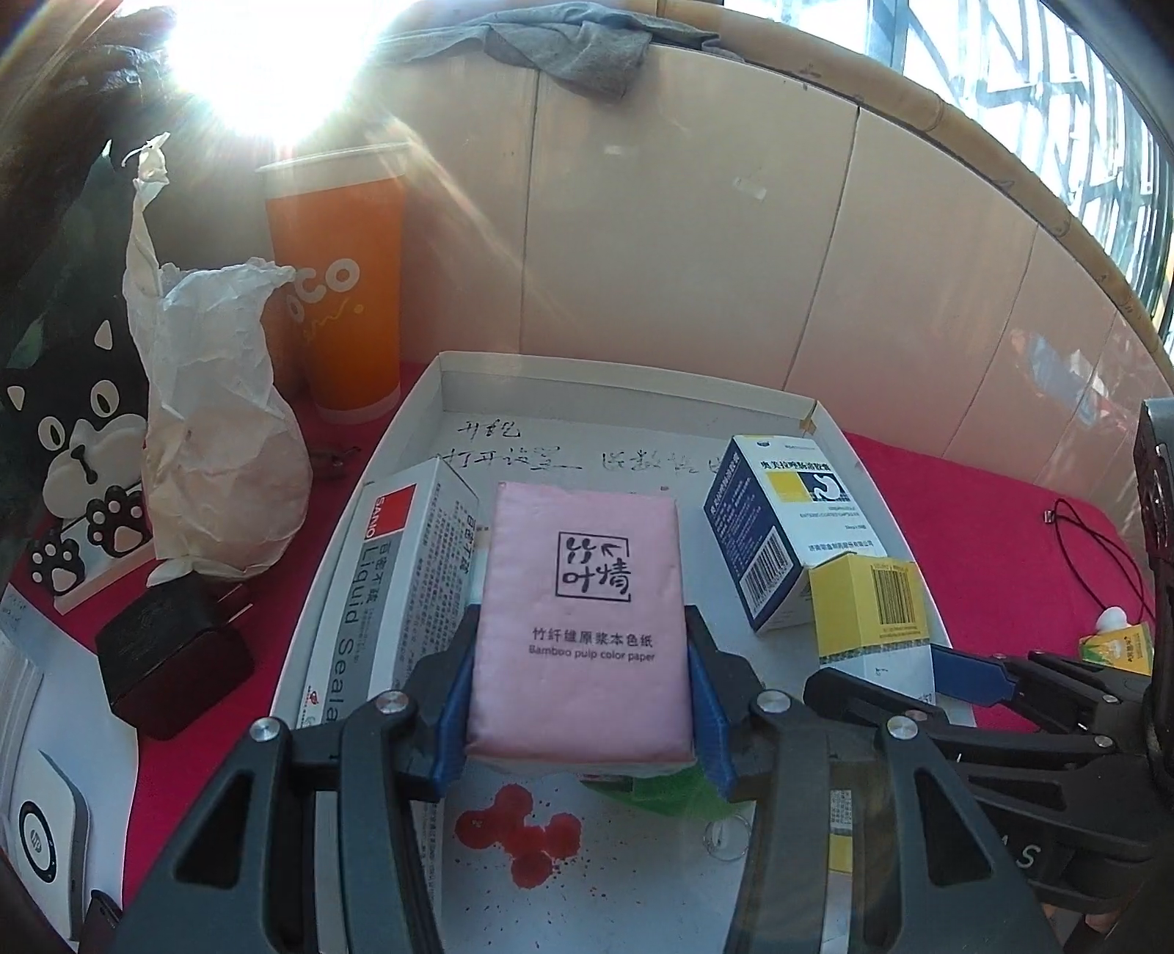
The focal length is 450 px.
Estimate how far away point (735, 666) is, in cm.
9.0
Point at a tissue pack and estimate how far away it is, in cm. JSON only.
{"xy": [580, 624], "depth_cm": 9.8}
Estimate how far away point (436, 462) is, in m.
0.159
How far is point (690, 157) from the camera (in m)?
0.209
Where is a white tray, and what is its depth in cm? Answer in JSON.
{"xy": [624, 378], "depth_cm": 26.7}
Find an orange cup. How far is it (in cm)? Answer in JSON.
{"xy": [338, 279], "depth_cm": 18.8}
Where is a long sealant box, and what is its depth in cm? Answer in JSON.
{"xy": [397, 573], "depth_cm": 13.2}
